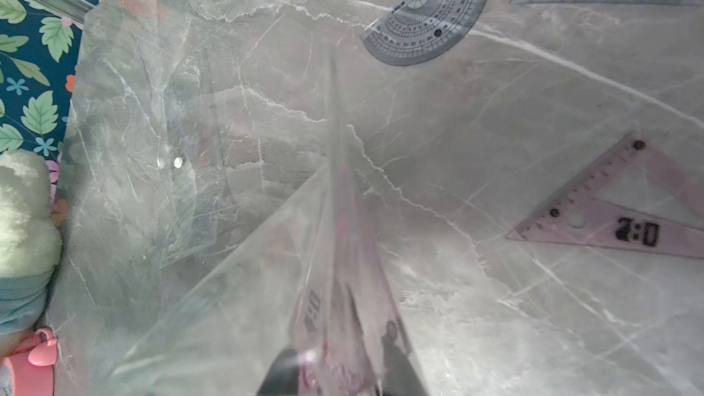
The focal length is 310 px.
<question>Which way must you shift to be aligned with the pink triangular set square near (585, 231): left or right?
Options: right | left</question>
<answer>right</answer>
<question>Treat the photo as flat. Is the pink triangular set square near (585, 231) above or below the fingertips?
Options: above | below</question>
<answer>above</answer>
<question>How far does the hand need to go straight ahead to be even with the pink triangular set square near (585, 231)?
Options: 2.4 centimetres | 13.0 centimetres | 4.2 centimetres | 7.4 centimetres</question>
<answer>7.4 centimetres</answer>
